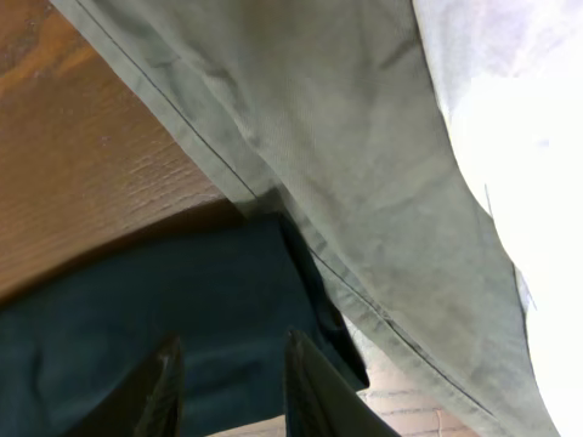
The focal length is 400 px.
- For the white garment at pixel (527, 55), what's the left/right correction for the gripper?
(A) 4.3 inches right
(B) 4.3 inches left
- (A) 4.3 inches right
- Looking at the image, is the black cloth at pixel (10, 376) situated on the gripper's left or right?
(A) right
(B) left
- (B) left
- how far till the fingertips are even with the white garment at pixel (527, 55)
(A) 0.9 inches
(B) 3.4 inches
(C) 6.5 inches
(D) 1.8 inches
- (B) 3.4 inches
- The black cloth at pixel (10, 376) is how far from the camera?
(A) 9.8 inches
(B) 14.6 inches
- (A) 9.8 inches
- tell me up or down in the wrist image to point at the black cloth at pixel (10, 376)
(A) up
(B) down
- (B) down
